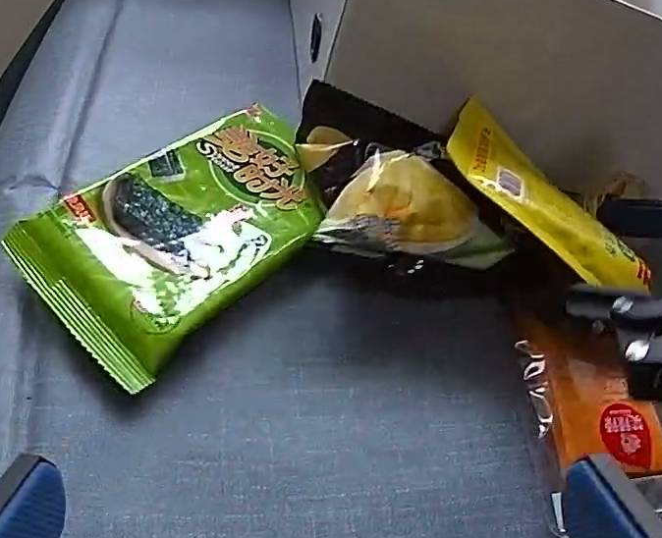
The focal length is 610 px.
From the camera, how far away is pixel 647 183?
33.2 cm

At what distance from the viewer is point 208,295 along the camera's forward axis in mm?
209

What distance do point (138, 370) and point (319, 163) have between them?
0.390 feet

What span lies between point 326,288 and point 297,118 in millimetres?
115

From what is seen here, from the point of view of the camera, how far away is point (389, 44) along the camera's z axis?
0.253 m

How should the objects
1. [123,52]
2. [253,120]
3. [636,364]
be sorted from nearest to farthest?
1. [636,364]
2. [253,120]
3. [123,52]

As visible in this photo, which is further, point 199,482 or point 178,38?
point 178,38

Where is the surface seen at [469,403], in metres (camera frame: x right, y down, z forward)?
(0.053, 0.051, 0.221)

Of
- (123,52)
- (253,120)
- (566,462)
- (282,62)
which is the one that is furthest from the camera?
(282,62)

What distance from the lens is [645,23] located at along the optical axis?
0.809 feet

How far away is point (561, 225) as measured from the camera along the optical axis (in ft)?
0.742

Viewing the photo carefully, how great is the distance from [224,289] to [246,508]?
0.255 feet

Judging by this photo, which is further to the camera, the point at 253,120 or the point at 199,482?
the point at 253,120

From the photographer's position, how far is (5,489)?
0.289ft

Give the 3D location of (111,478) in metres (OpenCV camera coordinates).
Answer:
(-0.068, 0.064, 0.169)

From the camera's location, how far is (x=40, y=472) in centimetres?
9.6

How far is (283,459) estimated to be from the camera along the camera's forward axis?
0.189 meters

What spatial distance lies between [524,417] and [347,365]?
0.241 ft

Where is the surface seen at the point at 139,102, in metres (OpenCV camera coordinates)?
(-0.098, -0.086, 0.293)

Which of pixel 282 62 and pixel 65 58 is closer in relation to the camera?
pixel 65 58

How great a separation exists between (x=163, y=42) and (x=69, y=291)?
20.3 centimetres

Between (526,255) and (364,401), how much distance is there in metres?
0.093

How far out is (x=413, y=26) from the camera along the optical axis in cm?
24.8
